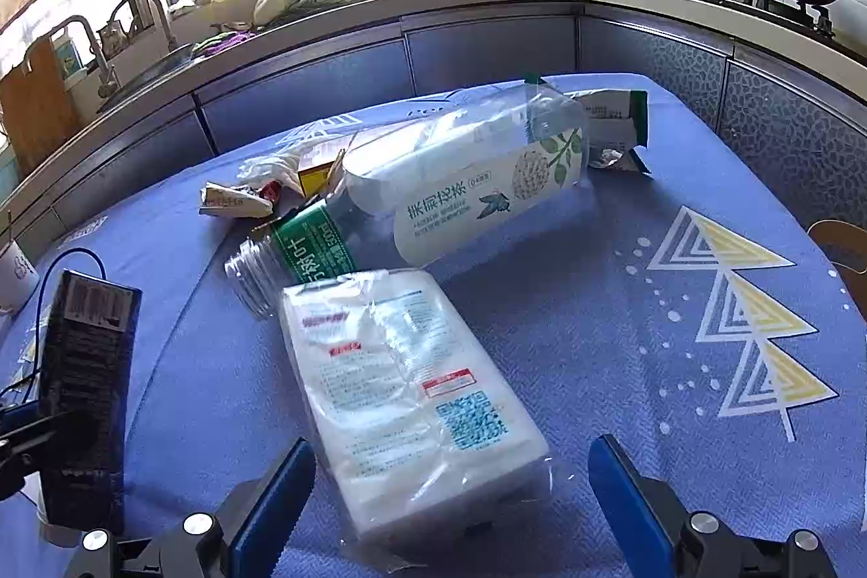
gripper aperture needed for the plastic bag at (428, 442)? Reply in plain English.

My estimate is 6.0 cm.

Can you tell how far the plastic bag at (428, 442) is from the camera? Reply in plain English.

Close to 10.9 cm.

